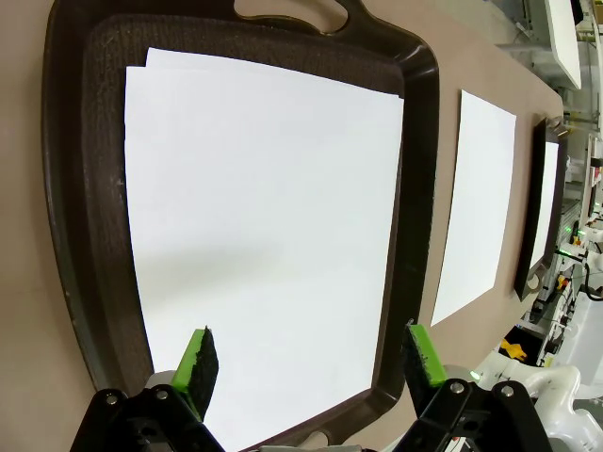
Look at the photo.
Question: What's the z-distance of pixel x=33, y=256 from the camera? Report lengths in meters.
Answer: Estimated at 0.144 meters.

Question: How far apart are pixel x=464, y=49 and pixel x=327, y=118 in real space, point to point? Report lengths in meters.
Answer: 0.244 meters or so.

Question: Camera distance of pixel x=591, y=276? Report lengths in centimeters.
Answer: I'd say 176.4 centimeters.

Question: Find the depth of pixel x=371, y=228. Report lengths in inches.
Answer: It's 11.2 inches away.

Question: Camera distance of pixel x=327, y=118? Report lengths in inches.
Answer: Roughly 9.1 inches.

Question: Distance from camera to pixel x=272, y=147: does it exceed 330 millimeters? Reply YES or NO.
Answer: NO

